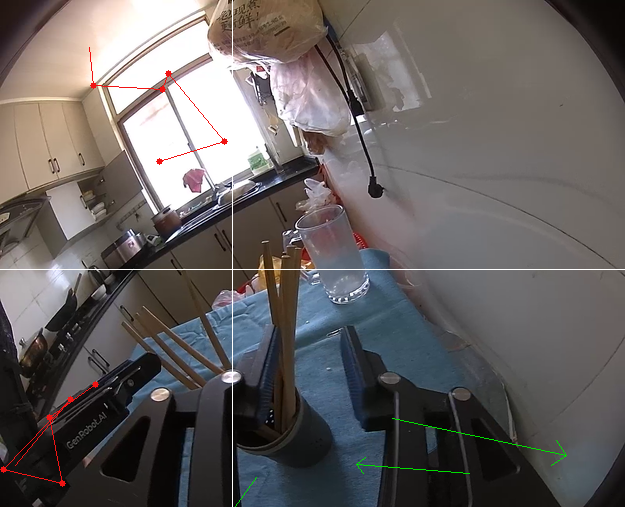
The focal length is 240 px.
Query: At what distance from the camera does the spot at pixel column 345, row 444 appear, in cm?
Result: 21.0
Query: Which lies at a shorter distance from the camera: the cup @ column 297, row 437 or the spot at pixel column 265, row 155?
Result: cup @ column 297, row 437
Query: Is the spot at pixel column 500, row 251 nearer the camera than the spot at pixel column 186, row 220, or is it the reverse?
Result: spot at pixel column 500, row 251
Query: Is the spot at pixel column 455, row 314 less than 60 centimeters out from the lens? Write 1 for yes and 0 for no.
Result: 1
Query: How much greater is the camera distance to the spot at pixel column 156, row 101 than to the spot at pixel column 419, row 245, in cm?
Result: 87.0
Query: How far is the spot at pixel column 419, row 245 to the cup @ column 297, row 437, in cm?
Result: 46.1
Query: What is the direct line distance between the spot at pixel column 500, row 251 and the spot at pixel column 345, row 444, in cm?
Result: 29.5
